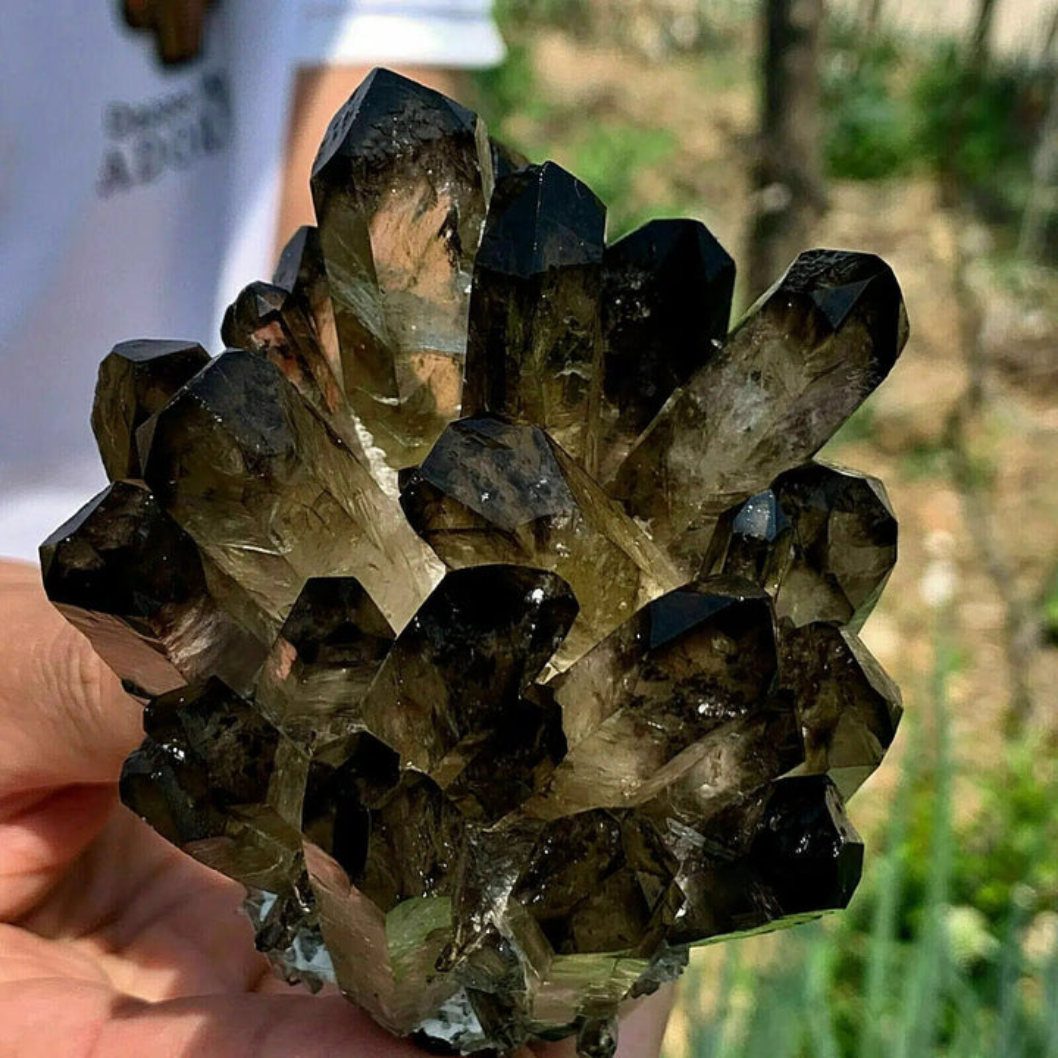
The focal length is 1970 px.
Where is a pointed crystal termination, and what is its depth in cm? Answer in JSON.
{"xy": [403, 252], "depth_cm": 21.3}
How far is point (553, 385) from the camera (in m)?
0.206
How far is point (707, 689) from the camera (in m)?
0.190
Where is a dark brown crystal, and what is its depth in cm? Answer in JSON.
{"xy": [767, 394], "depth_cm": 20.6}
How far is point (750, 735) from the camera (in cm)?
19.7
